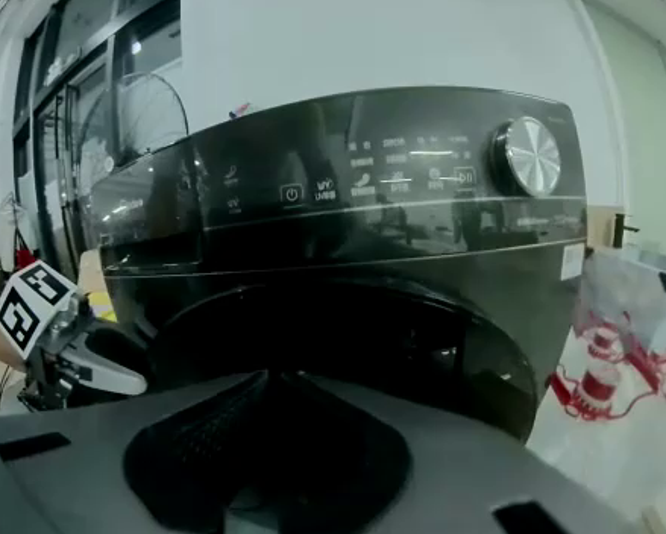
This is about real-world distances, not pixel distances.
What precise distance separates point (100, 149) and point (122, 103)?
0.44m

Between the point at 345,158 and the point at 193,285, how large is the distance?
0.17 meters

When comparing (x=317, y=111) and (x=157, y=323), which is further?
(x=157, y=323)

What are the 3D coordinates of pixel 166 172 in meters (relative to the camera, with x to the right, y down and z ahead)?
(-0.164, -0.097, 0.179)

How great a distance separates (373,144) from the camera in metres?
0.17

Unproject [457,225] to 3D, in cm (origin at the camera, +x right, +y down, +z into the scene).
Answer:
(8.7, -2.7, 15.4)

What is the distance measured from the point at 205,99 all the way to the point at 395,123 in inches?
45.44

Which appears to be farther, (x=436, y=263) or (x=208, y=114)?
(x=208, y=114)

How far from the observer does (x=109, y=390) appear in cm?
15.5

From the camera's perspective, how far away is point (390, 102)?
0.15 metres

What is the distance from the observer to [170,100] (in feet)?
3.62

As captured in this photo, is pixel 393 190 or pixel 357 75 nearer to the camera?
pixel 393 190

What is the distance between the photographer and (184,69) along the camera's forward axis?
0.76 meters

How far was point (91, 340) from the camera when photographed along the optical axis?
0.580ft

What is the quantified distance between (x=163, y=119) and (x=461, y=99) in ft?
6.11

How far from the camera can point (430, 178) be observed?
171 millimetres

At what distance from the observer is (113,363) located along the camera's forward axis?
170mm

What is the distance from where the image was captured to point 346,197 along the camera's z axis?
16.5 centimetres

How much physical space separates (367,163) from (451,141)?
66 millimetres

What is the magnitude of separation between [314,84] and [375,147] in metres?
0.93

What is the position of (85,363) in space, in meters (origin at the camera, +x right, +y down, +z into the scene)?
(-0.248, 0.109, 0.143)
